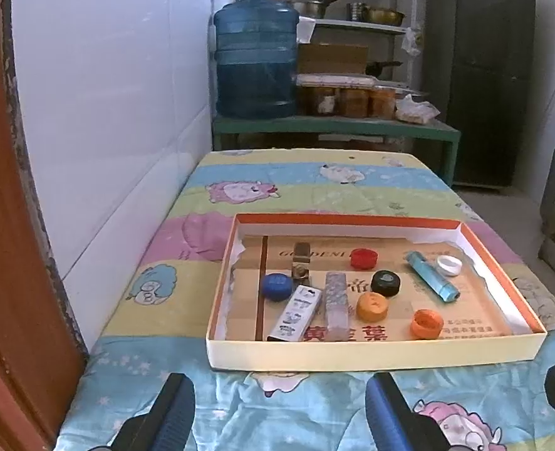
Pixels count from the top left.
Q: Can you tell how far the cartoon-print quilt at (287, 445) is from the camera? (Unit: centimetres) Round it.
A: The depth is 23 centimetres.
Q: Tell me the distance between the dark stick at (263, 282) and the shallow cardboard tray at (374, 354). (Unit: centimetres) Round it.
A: Looks like 14 centimetres.
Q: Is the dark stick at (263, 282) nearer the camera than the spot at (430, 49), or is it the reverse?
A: the dark stick at (263, 282)
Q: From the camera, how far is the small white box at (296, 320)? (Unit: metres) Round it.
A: The depth is 0.32 metres.
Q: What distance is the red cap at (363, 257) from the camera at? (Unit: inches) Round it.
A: Approximately 16 inches.
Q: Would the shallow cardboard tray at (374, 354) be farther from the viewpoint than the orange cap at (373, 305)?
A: no
